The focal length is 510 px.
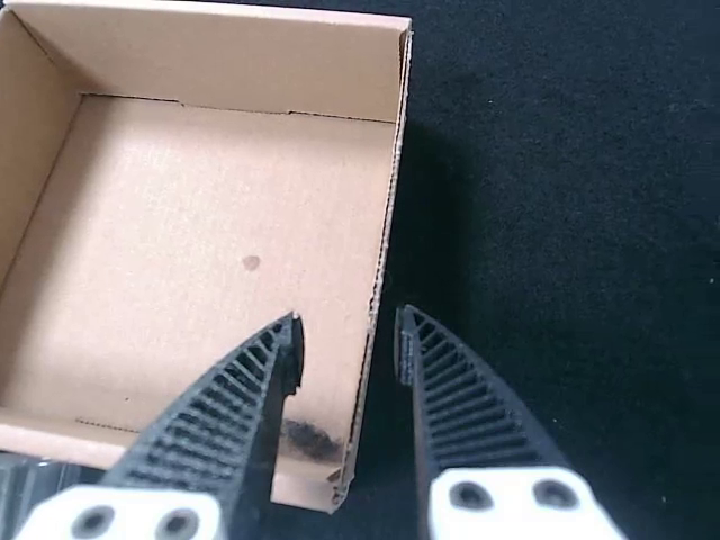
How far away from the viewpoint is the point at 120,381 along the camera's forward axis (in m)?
0.190

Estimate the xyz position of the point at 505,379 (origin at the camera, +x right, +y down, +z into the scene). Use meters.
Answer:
(0.054, 0.041, 0.182)

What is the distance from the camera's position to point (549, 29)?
0.239 metres

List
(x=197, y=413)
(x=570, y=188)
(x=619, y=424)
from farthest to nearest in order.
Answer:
(x=570, y=188) → (x=619, y=424) → (x=197, y=413)

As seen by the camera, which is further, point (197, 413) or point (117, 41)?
point (117, 41)

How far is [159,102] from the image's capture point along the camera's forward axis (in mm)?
239

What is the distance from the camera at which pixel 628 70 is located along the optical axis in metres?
0.226

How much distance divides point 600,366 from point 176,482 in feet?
0.500

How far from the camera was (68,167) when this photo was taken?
0.751ft

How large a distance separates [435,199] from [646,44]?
0.123 metres

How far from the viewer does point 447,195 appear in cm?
21.2

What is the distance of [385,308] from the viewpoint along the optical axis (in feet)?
0.642

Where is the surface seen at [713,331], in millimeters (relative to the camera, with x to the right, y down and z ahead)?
(129, 24, 182)

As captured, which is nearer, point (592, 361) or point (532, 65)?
point (592, 361)

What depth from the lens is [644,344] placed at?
183 mm

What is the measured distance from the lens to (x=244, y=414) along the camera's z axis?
0.318 feet

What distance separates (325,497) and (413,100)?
17.3 cm

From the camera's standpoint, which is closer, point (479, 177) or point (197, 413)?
point (197, 413)

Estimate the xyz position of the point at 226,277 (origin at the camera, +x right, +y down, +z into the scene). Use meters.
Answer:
(-0.050, 0.005, 0.202)

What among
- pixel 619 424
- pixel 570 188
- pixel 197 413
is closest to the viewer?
pixel 197 413

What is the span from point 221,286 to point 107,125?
0.102 m

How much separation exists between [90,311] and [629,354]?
203 mm

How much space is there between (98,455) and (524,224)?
167 mm
